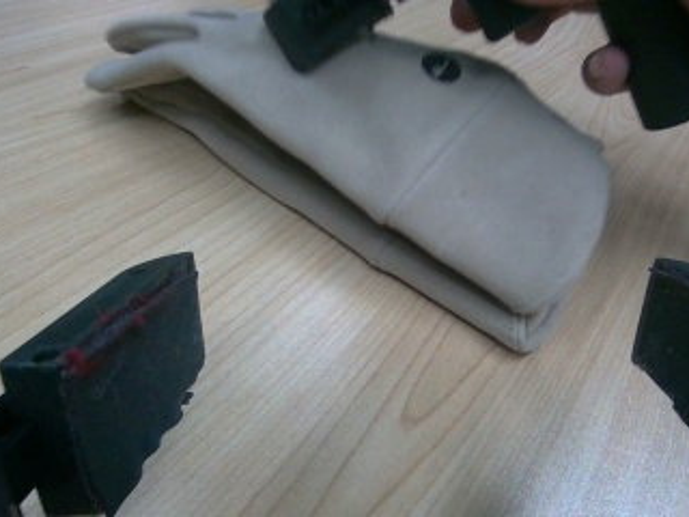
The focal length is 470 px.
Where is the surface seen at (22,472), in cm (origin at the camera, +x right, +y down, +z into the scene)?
(-3.9, 2.6, 5.9)

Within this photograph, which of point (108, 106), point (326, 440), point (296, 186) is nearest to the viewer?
point (326, 440)

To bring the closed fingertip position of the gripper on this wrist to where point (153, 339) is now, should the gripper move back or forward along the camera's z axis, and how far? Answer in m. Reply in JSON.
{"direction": "back", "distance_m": 0.038}

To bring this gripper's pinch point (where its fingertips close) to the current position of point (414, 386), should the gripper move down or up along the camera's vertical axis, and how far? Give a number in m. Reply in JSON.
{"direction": "down", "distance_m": 0.030}

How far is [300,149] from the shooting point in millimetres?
171

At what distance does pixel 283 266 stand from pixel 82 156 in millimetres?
115

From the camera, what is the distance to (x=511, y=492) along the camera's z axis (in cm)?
11.5

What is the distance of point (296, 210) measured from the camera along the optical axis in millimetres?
192

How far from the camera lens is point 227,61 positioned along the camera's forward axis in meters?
0.19

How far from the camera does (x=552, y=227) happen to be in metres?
0.14

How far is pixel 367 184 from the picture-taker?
0.16 meters

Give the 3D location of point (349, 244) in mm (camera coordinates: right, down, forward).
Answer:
(2, -5, 176)

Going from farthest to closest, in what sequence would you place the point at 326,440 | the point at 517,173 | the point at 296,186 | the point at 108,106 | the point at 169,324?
the point at 108,106 > the point at 296,186 > the point at 517,173 > the point at 326,440 > the point at 169,324

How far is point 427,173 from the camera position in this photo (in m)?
0.15

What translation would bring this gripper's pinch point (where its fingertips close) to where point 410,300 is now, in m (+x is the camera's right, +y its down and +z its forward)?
(0.006, 0.007, 0.047)

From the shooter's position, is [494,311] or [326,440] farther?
[494,311]

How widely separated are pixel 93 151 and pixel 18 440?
188 mm

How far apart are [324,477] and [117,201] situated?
138 millimetres

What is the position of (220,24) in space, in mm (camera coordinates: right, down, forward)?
(-52, -99, 201)

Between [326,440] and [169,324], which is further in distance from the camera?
[326,440]

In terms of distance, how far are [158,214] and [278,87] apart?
6.8 cm

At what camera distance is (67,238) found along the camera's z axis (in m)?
0.18

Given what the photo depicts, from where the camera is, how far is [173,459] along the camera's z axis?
0.395 ft

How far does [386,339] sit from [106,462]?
95 millimetres

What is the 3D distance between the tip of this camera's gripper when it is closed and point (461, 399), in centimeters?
4.3

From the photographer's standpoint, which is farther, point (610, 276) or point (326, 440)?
point (610, 276)

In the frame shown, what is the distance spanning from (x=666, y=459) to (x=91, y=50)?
0.35m
